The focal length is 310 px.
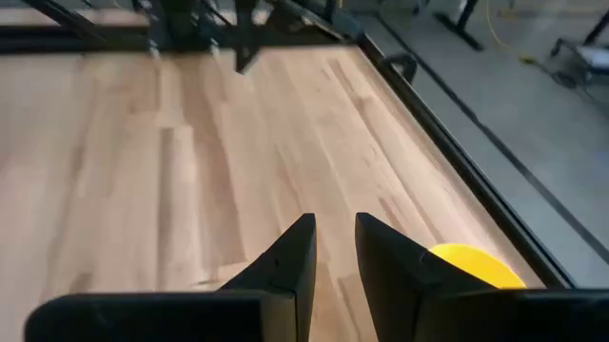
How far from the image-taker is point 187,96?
50.2 cm

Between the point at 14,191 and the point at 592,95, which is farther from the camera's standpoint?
the point at 592,95

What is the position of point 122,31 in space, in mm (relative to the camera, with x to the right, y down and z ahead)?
(-354, -264, 576)

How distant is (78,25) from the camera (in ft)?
1.717

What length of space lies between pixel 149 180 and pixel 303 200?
0.627 ft

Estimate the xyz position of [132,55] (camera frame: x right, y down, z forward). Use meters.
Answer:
(-0.325, -0.214, 0.562)

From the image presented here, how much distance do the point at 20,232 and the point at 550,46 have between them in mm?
4349

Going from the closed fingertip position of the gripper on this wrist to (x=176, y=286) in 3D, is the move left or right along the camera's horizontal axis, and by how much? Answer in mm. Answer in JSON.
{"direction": "left", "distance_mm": 142}

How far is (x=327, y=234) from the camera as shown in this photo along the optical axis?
36.3 centimetres

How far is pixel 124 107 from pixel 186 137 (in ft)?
0.389

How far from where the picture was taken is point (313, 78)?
586 mm

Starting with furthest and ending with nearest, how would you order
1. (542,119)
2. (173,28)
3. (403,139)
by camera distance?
(542,119) > (173,28) > (403,139)

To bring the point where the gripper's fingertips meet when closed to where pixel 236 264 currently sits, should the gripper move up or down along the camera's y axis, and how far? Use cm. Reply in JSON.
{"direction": "down", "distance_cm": 7.9}

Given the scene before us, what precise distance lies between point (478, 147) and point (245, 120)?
1.942 m

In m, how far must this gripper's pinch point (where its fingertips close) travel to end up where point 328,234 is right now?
0.259

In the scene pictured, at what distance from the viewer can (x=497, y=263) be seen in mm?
312

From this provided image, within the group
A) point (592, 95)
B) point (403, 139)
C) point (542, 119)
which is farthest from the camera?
point (592, 95)

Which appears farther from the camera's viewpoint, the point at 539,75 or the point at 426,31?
the point at 426,31

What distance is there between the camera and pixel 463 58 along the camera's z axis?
2.828 meters

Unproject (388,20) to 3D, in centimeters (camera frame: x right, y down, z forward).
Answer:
(81.2, -157.1, 317.8)

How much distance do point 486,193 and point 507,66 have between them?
10.058ft

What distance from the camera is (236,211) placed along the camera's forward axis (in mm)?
368

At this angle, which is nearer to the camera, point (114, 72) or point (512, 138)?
point (114, 72)

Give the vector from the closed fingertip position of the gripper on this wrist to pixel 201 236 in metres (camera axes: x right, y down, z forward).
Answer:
(-0.131, 0.052, 0.231)

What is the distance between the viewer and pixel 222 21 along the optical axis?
64.8cm

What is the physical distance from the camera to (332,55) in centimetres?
65.6

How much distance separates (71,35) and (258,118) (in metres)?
0.391
